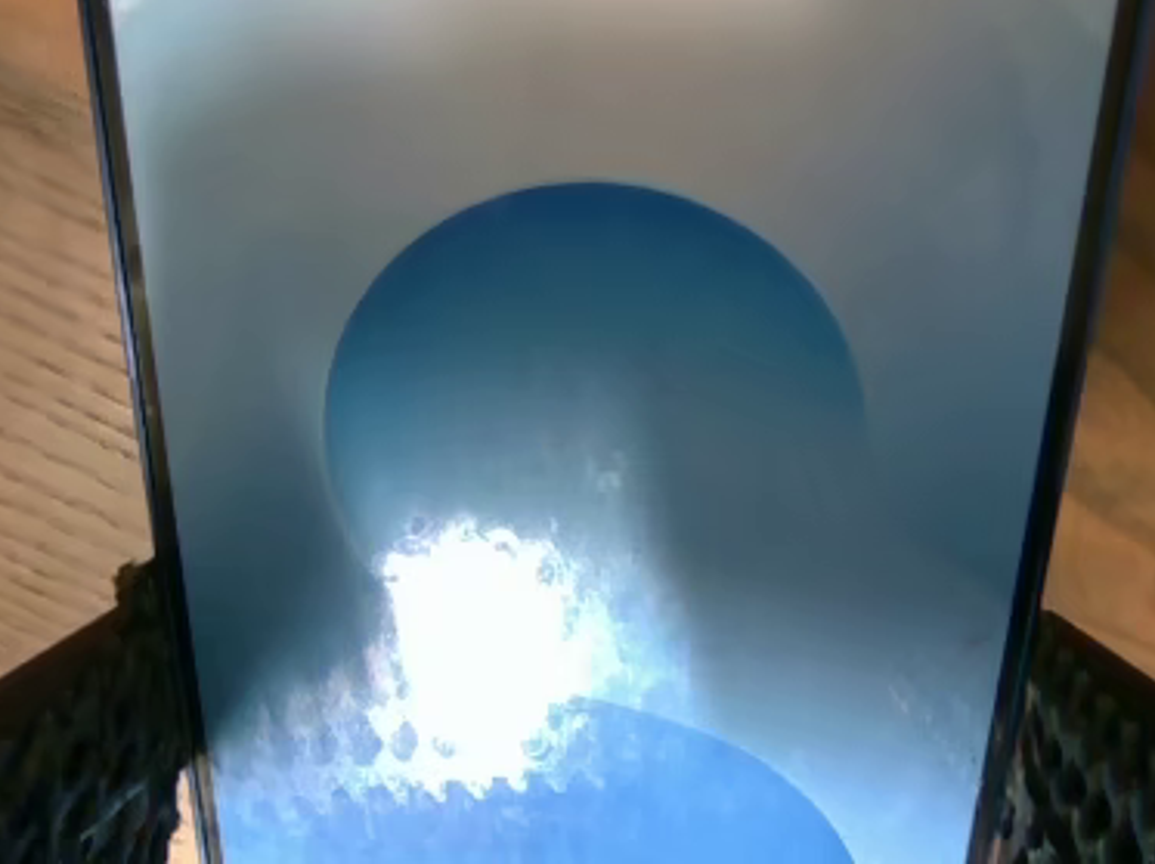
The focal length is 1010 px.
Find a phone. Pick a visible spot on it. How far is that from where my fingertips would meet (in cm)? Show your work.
Where the fingertips would meet: at (589, 664), depth ≈ 9.5 cm
Phone: at (614, 60), depth ≈ 7.3 cm
Ahead = object depth - fingertip depth = 7.3 - 9.5 = -2.2 cm
Right of the fingertips ≈ 0.2 cm
Down from the fingertips ≈ -5.2 cm
Straight-line distance = √(ahead² + right² + down²) = √((-2.2)² + 0.2² + (-5.2)²) = 5.6 cm
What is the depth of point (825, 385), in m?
0.08
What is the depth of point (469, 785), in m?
0.09
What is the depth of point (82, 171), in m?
0.12
